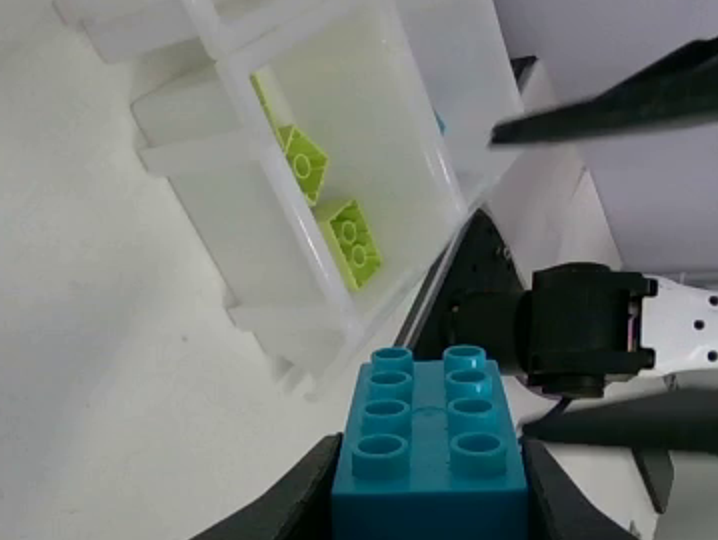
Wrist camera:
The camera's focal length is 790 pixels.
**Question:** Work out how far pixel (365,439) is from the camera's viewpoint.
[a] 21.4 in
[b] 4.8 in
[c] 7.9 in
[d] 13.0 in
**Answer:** b

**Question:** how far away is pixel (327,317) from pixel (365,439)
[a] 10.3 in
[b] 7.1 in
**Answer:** a

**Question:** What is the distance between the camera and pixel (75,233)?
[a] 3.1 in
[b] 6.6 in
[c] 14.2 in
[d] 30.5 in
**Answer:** c

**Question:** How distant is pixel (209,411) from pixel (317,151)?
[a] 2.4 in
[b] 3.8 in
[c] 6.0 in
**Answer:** c

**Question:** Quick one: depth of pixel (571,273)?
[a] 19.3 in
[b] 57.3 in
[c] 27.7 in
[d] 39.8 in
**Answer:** a

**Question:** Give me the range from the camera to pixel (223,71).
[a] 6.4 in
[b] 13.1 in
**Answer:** b

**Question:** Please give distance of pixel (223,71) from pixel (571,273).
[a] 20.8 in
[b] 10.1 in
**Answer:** b

